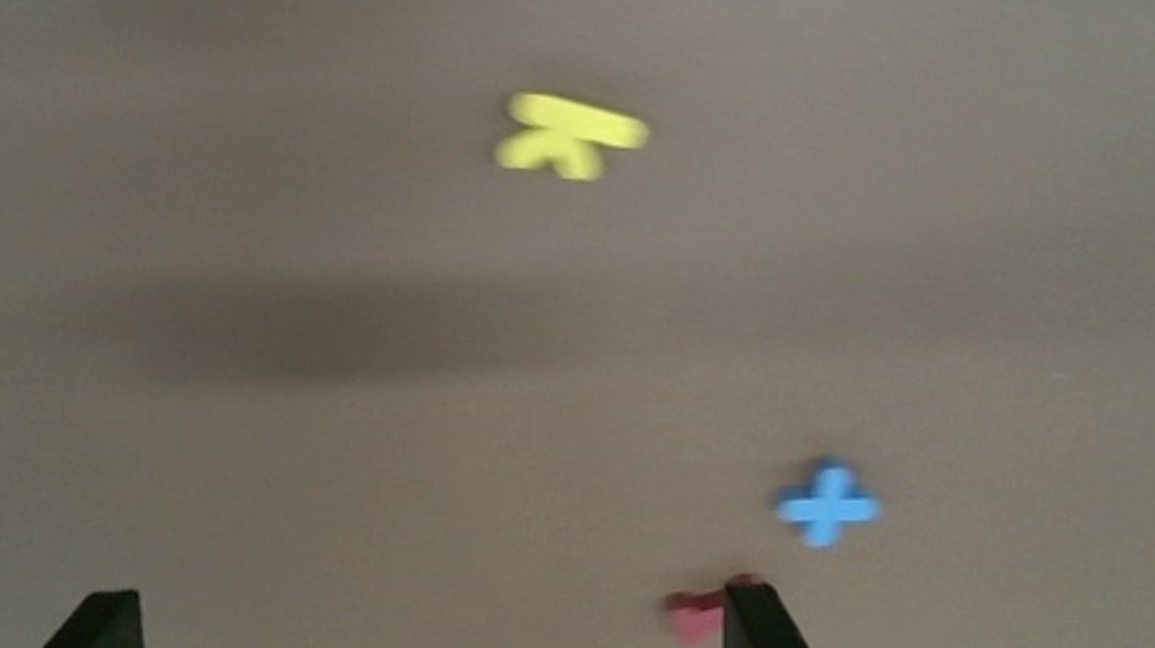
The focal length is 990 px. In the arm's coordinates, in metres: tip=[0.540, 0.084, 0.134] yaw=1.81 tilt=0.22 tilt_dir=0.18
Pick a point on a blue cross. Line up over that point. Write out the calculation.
Blue cross: pixel (827, 508)
Spot straight below the gripper: (462, 292)
Gap right in the picture ≈ 0.115 m
Gap up in the picture ≈ -0.073 m
Picture right, in the arm's axes = (cos(yaw), sin(yaw)) = (cos(1.81), sin(1.81)) = (-0.237, 0.972)
Picture up, in the arm's axes = (-sin(yaw), cos(yaw)) = (-0.972, -0.237)
Move = gap right × picture right + gap up × picture up = 0.115 × (-0.237, 0.972) + (-0.073) × (-0.972, -0.237) = (0.044, 0.129) m
Goal = tip + move = (0.540, 0.084) + (0.044, 0.129) = (0.584, 0.213) m
Length of the move = √(0.044² + 0.129²) = 0.136 m
Lined up already (within 0.02 m)? 0.136 ≥ 0.02, so no
